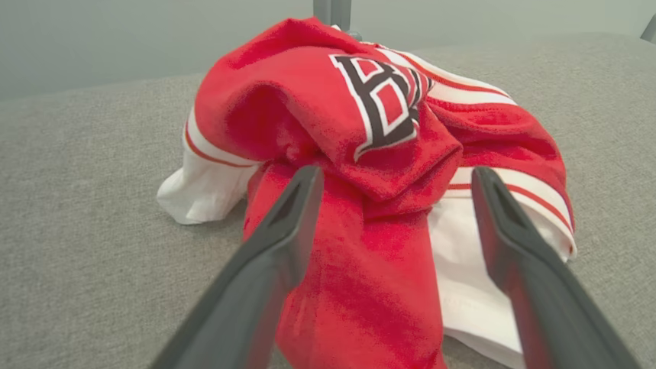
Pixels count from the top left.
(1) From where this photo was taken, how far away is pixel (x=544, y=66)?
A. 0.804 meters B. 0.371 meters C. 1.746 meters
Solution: B. 0.371 meters
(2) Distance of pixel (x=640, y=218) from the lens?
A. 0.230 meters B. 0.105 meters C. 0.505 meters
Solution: A. 0.230 meters
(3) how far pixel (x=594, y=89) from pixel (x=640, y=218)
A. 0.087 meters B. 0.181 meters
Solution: B. 0.181 meters
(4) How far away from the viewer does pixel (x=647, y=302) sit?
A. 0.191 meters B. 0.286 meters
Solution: A. 0.191 meters
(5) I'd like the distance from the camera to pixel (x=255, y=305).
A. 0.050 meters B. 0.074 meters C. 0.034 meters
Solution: B. 0.074 meters
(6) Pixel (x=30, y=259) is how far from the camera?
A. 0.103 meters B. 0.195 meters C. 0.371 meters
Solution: B. 0.195 meters
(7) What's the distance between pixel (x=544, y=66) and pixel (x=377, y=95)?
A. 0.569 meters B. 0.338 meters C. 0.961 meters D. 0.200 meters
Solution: B. 0.338 meters
